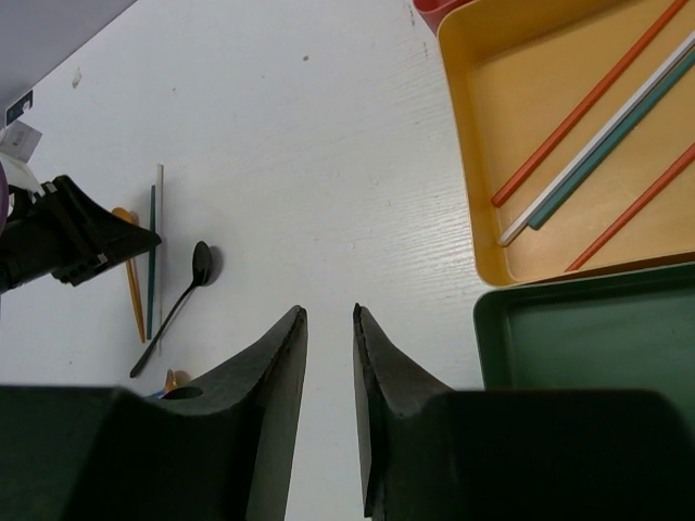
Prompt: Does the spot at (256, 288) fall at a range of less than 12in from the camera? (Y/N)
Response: N

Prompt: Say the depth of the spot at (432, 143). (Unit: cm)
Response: 33.6cm

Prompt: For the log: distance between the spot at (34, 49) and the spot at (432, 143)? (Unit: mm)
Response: 701mm

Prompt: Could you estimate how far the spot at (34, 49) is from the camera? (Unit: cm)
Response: 66.8cm

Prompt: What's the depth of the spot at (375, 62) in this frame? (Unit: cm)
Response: 37.2cm

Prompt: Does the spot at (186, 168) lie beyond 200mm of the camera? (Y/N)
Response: Y

